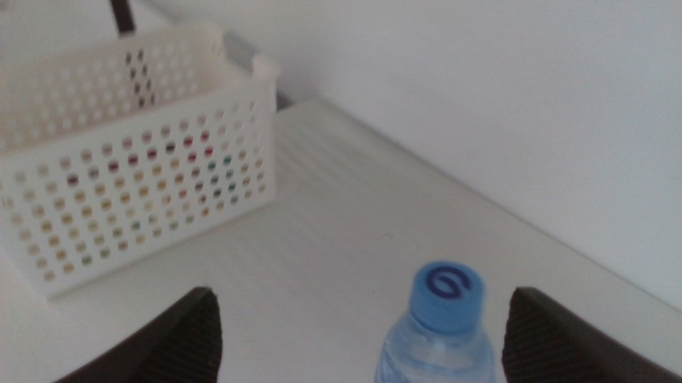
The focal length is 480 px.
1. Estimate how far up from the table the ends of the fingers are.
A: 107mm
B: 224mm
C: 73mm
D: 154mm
B: 224mm
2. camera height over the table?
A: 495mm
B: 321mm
B: 321mm
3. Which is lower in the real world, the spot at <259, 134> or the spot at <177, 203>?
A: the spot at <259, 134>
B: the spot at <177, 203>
B: the spot at <177, 203>
